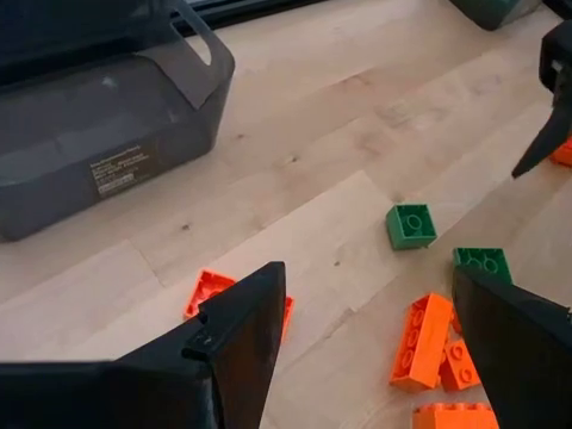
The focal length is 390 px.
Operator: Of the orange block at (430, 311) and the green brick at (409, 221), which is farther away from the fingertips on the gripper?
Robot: the green brick
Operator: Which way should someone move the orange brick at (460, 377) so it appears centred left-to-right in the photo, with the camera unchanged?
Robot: left
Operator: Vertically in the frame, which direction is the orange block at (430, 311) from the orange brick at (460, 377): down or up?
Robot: up
